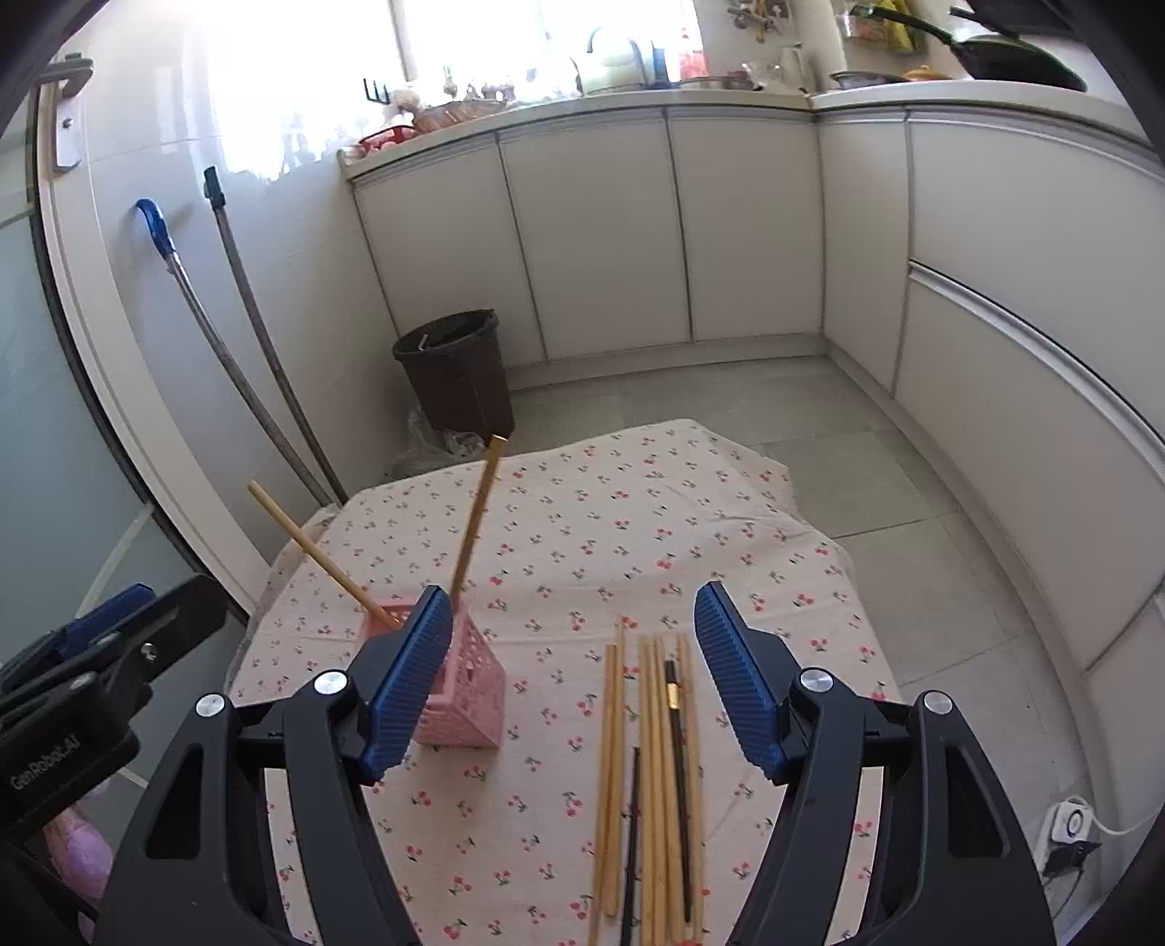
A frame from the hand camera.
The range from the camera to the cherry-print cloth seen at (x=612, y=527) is 42.9 centimeters.
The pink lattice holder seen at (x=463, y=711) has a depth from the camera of 23.9 centimeters.
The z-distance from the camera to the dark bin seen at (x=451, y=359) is 89.9 centimeters.
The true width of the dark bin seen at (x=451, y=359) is 21.4 centimeters.
